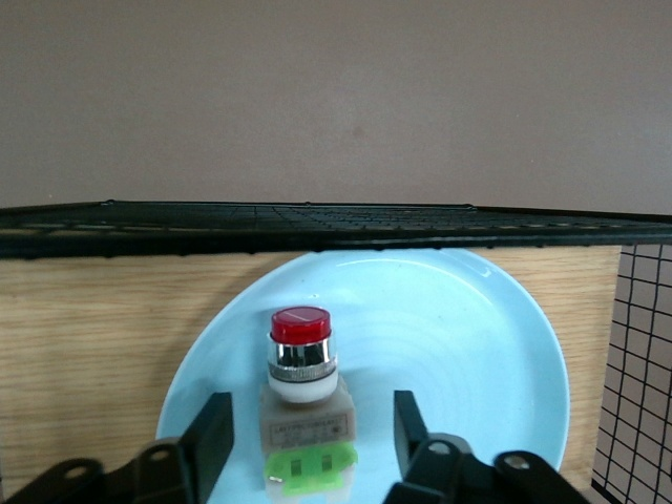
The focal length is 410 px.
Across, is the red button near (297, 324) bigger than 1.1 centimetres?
yes
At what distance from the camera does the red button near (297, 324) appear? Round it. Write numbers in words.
sixteen centimetres
